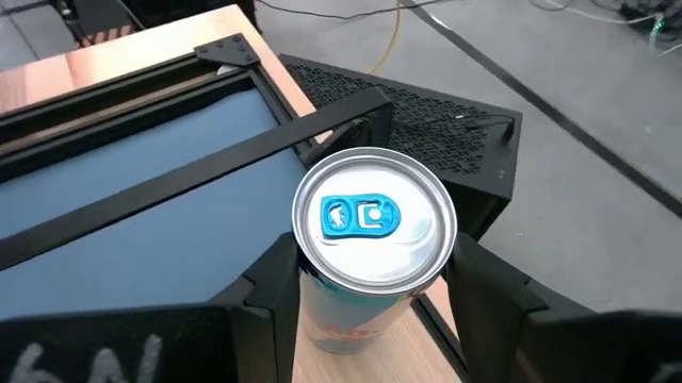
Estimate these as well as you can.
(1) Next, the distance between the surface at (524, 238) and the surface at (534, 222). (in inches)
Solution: Approximately 3.3 inches.
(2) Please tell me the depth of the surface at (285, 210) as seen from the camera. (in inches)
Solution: Approximately 12.0 inches.
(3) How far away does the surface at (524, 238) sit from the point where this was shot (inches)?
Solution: Approximately 48.0 inches.
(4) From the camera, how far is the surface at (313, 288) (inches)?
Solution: Approximately 4.6 inches.
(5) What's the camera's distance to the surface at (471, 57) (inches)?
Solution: Approximately 69.6 inches.
